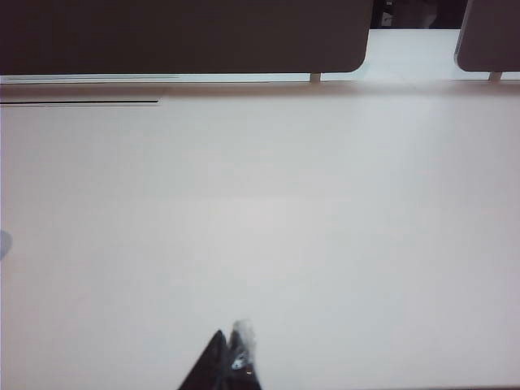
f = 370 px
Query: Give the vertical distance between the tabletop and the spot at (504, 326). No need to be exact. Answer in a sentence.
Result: It's 0 inches up.
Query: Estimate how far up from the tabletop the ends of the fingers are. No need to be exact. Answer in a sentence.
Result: I'd estimate 6 inches.
